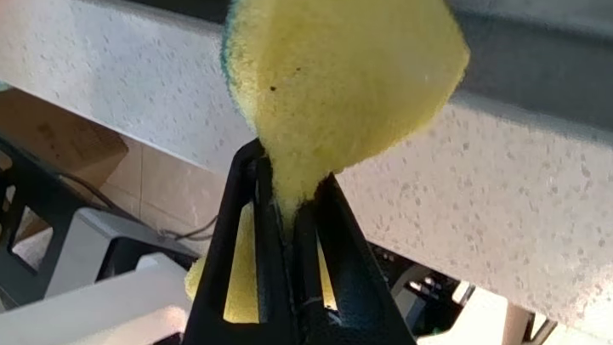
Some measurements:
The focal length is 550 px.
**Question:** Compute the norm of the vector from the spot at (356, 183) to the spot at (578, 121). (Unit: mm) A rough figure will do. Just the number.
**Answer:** 119

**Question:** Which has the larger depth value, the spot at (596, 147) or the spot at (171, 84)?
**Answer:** spot at (171, 84)

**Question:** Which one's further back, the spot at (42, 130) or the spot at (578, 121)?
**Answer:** spot at (42, 130)

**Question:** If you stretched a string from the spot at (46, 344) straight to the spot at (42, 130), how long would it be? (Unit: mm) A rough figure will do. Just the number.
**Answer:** 1310

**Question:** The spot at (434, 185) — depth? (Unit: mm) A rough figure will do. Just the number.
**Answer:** 320

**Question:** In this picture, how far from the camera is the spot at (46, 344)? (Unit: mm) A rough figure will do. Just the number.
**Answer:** 310

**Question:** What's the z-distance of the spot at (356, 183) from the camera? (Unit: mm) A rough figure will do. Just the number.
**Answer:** 342

